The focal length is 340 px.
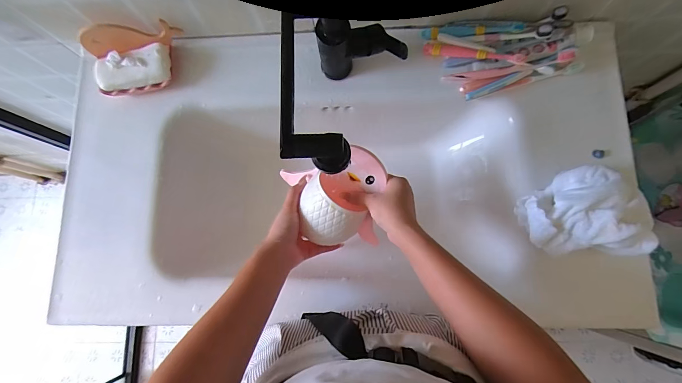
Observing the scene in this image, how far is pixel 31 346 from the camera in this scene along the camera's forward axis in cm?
133.7

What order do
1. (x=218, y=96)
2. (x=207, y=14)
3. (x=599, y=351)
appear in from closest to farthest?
(x=207, y=14) → (x=218, y=96) → (x=599, y=351)

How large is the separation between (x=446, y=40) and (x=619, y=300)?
1.604ft

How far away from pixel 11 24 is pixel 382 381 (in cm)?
74.3

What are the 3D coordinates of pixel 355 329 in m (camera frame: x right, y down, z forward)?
(0.014, 0.141, 0.345)

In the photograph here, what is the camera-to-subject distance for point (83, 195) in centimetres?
53.5

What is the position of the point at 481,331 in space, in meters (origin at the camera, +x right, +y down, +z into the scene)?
(0.141, 0.141, 0.339)

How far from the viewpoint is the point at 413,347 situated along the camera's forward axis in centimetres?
34.2

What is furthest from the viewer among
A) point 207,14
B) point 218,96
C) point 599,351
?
point 599,351

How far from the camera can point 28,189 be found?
144.3 centimetres

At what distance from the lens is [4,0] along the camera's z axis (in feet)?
1.601

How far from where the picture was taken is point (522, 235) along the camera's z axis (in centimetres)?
50.2

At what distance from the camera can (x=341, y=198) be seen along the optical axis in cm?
51.6

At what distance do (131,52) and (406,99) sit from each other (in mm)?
449

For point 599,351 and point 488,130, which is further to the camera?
point 599,351

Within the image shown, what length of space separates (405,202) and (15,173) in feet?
4.949

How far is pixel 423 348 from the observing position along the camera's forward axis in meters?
0.342

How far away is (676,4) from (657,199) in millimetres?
427

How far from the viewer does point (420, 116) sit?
0.598 metres

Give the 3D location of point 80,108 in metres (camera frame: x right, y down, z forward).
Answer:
(-0.430, -0.137, 0.558)

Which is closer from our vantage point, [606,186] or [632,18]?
[606,186]

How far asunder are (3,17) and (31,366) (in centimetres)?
146.6

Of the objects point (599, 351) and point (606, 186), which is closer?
point (606, 186)
